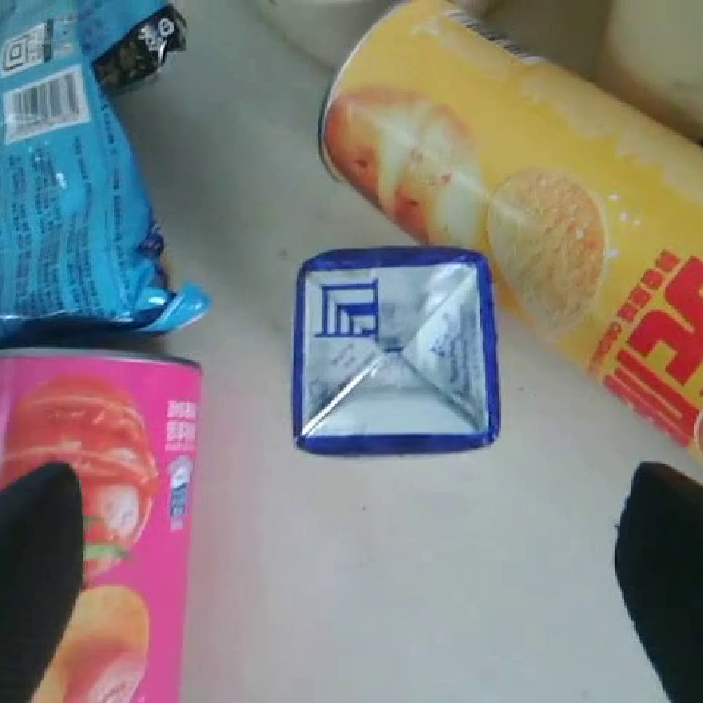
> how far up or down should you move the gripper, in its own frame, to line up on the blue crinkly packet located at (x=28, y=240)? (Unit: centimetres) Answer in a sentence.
In the tool frame, the up-or-down offset from the tool line to the blue crinkly packet located at (x=28, y=240) is 1.4 cm up.
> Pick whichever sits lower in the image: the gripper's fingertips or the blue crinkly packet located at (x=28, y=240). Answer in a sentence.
In the image, the gripper's fingertips appear lower than the blue crinkly packet located at (x=28, y=240).
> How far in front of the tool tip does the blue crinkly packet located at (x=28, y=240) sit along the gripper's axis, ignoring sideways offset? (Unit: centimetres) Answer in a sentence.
Ignoring sideways offset, the blue crinkly packet located at (x=28, y=240) is ahead of the fingertips along the gripper's pointing direction by 12.8 cm.
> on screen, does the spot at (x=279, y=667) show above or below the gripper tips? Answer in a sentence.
The spot at (x=279, y=667) appears below the gripper tips in the frame.
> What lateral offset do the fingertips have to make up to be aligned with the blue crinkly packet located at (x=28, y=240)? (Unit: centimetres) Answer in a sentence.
Taken left-right from the claw, the blue crinkly packet located at (x=28, y=240) is located 10.5 cm left.
